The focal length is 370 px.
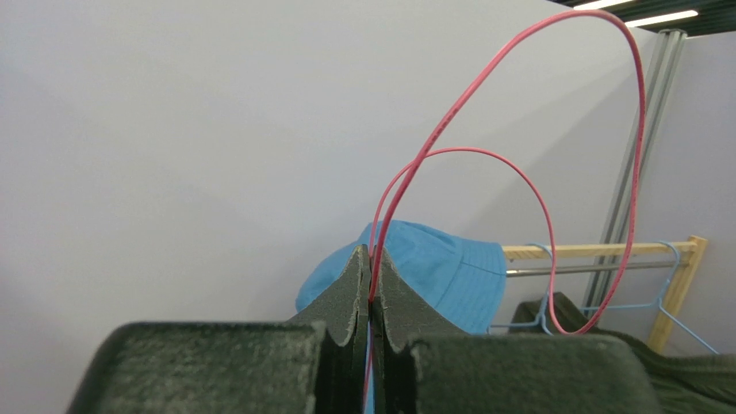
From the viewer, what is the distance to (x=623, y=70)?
2.176ft

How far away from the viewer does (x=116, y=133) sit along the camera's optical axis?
1.346 feet

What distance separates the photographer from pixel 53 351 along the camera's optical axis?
1.446ft

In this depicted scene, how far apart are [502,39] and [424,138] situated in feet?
0.635

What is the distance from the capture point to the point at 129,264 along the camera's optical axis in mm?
451

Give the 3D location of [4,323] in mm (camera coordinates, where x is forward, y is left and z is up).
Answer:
(415, 413, -126)

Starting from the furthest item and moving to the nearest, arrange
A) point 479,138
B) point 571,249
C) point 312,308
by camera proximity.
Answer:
point 479,138
point 571,249
point 312,308

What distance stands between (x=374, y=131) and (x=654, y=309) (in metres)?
0.620

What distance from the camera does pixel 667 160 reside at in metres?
0.683

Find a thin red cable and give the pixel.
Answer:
[467,149]

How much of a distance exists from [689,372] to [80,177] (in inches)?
34.05

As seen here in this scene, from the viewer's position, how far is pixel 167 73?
0.414 m

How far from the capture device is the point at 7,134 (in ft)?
1.227

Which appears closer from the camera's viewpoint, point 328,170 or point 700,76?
point 328,170

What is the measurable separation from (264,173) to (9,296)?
1.010 feet

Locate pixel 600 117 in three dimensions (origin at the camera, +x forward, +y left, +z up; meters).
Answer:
(0.676, -0.414, 0.170)

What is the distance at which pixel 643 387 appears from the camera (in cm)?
3.0

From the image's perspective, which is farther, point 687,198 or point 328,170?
point 687,198
